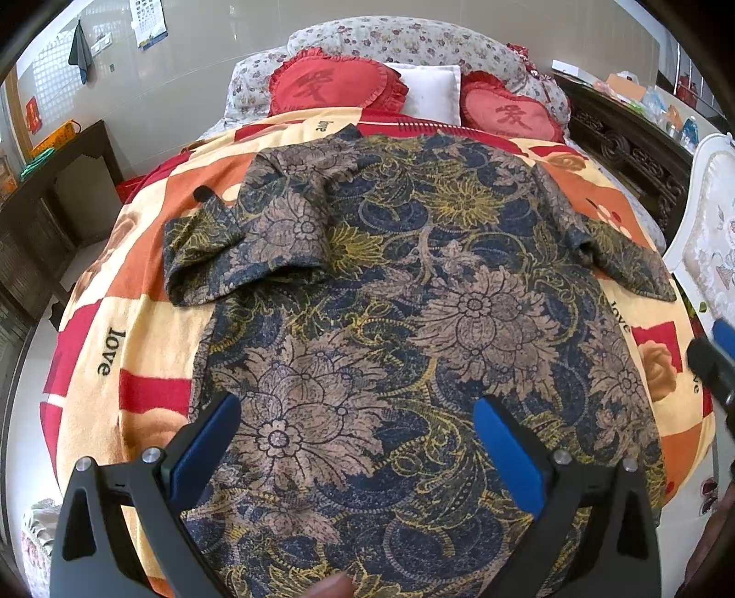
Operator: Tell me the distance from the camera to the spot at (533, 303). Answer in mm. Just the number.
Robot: 234
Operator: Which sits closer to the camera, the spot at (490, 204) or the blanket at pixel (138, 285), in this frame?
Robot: blanket at pixel (138, 285)
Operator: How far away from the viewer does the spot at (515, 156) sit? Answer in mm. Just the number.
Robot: 327
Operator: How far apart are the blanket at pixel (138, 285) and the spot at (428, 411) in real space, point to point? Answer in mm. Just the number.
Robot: 314
